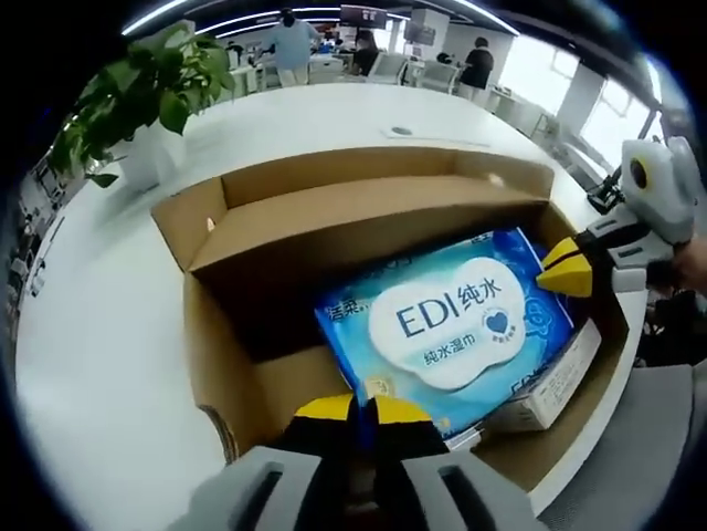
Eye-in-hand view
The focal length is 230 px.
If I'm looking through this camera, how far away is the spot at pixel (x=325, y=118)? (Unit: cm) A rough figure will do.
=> 39 cm
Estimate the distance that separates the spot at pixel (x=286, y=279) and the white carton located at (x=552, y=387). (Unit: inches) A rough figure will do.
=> 7 in
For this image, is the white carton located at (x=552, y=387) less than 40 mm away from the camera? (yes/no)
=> no
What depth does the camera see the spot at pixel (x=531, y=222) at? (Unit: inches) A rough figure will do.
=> 7 in
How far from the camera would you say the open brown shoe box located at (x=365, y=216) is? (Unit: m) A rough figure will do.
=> 0.11 m
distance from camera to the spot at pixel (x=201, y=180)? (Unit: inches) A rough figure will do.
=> 10 in
